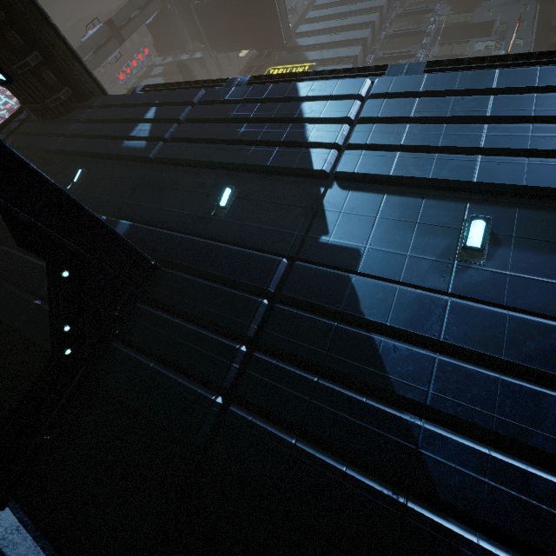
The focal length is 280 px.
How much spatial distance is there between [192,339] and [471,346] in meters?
4.58

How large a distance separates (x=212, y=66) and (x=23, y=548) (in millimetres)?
54005

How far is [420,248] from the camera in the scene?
509 cm

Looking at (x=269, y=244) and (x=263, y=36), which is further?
(x=263, y=36)

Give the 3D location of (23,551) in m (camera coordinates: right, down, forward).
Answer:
(-3.83, 4.12, 4.20)

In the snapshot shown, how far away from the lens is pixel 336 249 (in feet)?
18.3

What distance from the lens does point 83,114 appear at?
12266 millimetres

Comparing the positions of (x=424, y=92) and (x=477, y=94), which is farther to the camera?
(x=424, y=92)

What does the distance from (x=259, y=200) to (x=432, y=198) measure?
12.4ft

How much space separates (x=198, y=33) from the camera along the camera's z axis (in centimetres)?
3675

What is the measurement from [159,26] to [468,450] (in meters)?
56.2

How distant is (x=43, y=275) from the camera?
755 cm

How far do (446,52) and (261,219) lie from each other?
34079 mm

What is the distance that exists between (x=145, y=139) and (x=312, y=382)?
32.4 ft

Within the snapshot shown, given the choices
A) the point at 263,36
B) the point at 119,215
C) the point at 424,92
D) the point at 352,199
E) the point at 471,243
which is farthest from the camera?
the point at 263,36

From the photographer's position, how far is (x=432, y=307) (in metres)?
4.34

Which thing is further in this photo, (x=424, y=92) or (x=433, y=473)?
(x=424, y=92)

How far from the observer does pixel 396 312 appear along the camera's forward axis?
176 inches

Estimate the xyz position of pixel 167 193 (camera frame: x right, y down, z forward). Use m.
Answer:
(-3.22, -2.47, 8.09)

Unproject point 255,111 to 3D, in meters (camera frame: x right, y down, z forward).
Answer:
(-0.67, -5.04, 8.42)

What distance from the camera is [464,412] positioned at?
362 centimetres

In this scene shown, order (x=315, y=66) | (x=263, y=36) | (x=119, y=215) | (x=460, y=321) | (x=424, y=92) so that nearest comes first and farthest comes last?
1. (x=460, y=321)
2. (x=424, y=92)
3. (x=119, y=215)
4. (x=315, y=66)
5. (x=263, y=36)

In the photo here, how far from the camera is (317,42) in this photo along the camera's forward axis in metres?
29.3
